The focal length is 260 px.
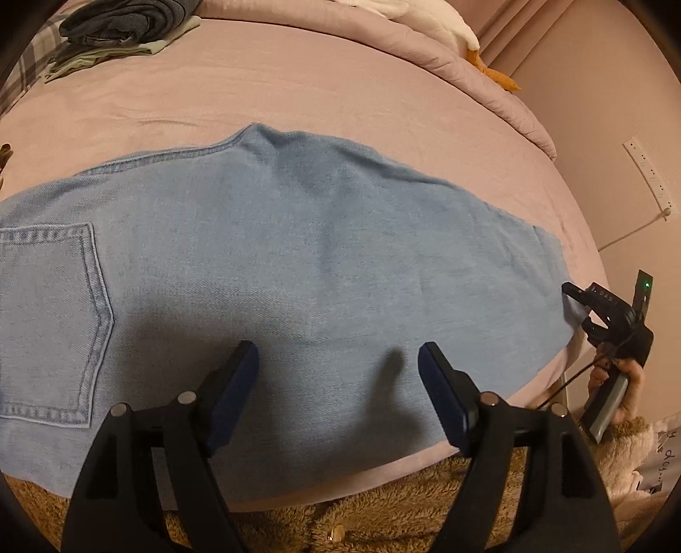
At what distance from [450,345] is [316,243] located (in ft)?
0.36

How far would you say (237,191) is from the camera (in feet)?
0.46

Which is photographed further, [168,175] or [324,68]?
[324,68]

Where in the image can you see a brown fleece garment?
(383, 511)

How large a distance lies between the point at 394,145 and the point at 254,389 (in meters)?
0.24

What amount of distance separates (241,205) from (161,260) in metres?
0.06

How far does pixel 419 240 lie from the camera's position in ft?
0.60

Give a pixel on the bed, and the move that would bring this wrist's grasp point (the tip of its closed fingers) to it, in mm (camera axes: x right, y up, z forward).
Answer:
[340,85], offset (-1, 273, 129)

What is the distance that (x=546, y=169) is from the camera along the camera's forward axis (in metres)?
0.56

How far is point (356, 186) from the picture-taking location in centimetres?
17.3

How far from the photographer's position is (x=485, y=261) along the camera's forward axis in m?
0.21

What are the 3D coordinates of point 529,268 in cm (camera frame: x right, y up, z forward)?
(21.8, 1.1, 24.7)

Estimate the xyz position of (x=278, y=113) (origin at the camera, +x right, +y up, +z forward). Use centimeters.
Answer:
(-5.6, 14.5, 19.4)

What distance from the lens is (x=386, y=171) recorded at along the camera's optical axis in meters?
0.17

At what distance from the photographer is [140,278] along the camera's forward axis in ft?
0.32

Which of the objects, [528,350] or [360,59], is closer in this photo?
[528,350]

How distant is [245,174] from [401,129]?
0.20 m

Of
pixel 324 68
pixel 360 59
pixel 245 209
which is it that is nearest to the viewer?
pixel 245 209

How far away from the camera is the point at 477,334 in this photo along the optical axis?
17.2 cm
